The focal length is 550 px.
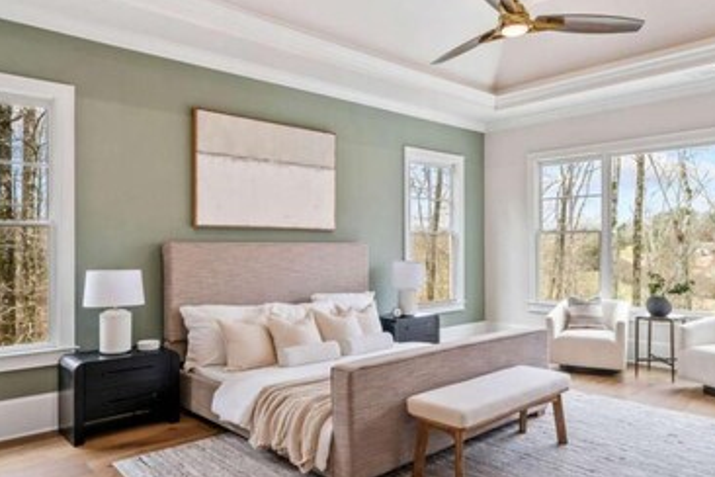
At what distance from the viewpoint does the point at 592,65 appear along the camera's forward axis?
5578 mm

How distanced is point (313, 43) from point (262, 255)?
6.28ft

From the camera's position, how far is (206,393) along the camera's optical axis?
4056 millimetres

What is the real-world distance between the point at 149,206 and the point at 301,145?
5.19ft

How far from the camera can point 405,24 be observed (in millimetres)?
5084

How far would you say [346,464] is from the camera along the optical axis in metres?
2.91

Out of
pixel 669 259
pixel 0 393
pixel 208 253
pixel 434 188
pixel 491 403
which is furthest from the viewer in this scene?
pixel 434 188

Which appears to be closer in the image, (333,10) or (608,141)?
(333,10)

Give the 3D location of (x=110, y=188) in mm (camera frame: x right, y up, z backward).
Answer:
(-1867, 380, -4342)

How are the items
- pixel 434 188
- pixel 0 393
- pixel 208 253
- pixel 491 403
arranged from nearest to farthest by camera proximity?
pixel 491 403 < pixel 0 393 < pixel 208 253 < pixel 434 188

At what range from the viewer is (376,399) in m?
3.00

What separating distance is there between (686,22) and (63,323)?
5713mm

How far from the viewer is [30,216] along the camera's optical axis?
408cm

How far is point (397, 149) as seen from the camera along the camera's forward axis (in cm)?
638

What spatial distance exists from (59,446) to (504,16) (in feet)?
12.6

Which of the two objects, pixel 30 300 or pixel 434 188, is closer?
pixel 30 300

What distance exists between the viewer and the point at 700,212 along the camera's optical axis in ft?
18.2

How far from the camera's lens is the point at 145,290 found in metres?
4.50

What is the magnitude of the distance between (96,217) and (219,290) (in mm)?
1094

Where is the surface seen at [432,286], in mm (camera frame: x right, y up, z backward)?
(975, -605, -6856)

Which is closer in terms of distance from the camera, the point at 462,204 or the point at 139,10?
the point at 139,10

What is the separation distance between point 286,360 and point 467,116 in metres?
4.22

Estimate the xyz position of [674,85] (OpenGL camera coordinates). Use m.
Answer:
(3.30, 1.59, -5.44)
